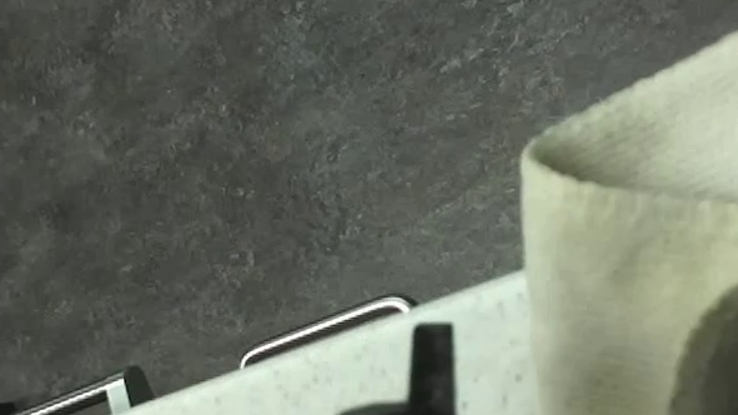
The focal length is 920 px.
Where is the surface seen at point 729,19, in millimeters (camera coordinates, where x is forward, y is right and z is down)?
(1042, 416, -217)

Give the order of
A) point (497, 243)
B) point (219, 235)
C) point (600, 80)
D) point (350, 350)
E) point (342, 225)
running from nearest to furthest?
1. point (350, 350)
2. point (600, 80)
3. point (497, 243)
4. point (342, 225)
5. point (219, 235)

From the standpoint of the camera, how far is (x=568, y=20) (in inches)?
45.54

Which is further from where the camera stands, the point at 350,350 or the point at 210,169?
the point at 210,169

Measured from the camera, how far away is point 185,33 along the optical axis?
1557mm

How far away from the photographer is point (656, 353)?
0.518 ft

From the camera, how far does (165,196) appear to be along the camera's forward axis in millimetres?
1609

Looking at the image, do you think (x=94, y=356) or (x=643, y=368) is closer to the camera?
(x=643, y=368)

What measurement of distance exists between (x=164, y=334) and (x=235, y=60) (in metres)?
0.500

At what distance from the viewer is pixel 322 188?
140.7cm

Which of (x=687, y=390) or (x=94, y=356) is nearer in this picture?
(x=687, y=390)

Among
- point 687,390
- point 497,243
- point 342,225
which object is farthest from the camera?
point 342,225

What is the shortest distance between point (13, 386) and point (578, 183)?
192.9 cm

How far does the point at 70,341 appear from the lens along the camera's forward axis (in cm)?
178.7

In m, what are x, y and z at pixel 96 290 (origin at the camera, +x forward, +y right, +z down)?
(1.732, -0.502, 0.156)

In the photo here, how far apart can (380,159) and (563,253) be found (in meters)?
1.181

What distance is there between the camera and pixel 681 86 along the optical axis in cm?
15.7

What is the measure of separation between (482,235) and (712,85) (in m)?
1.109

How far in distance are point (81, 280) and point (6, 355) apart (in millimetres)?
296

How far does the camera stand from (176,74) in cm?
157.5

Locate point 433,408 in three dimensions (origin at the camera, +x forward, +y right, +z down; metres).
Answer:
(0.129, 0.009, 0.029)

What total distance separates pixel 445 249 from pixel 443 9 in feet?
1.085

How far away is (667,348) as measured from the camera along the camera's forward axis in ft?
0.513
